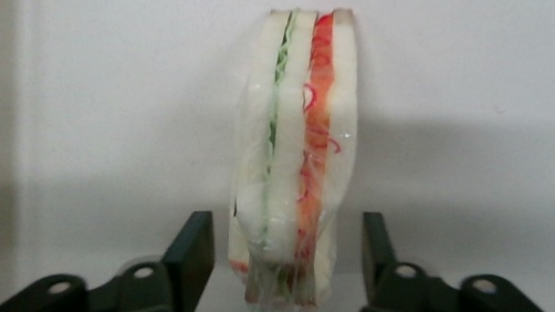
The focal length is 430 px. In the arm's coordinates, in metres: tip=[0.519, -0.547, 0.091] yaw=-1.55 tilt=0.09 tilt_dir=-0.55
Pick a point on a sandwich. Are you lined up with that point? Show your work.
Sandwich: at (295, 153)
Where the gripper would land: (289, 230)
Error right in the image: about 0.003 m
Error up in the image: about 0.030 m
Image right, in the arm's axes = (cos(yaw), sin(yaw)) = (cos(-1.55), sin(-1.55)) = (0.021, -1.000)
Image up, in the arm's axes = (-sin(yaw), cos(yaw)) = (1.000, 0.021)
Move = error right * image right + error up * image up = 0.003 * (0.021, -1.000) + 0.030 * (1.000, 0.021) = (0.030, -0.002) m
Goal = tip + move = (0.519, -0.547) + (0.030, -0.002) = (0.549, -0.549) m
Length of the move = sqrt(0.030^2 + (-0.002)^2) = 0.030 m
Lined up (within 0.02 m)? 0.030 >= 0.02, so no
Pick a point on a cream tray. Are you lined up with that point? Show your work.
Cream tray: at (496, 42)
Where the gripper would land: (289, 230)
Error right in the image: about 0.120 m
Error up in the image: about 0.073 m
Image right, in the arm's axes = (cos(yaw), sin(yaw)) = (cos(-1.55), sin(-1.55)) = (0.021, -1.000)
Image up, in the arm's axes = (-sin(yaw), cos(yaw)) = (1.000, 0.021)
Move = error right * image right + error up * image up = 0.120 * (0.021, -1.000) + 0.073 * (1.000, 0.021) = (0.076, -0.118) m
Goal = tip + move = (0.519, -0.547) + (0.076, -0.118) = (0.595, -0.665) m
Length of the move = sqrt(0.076^2 + (-0.118)^2) = 0.140 m
Lined up (within 0.02 m)? 0.140 >= 0.02, so no
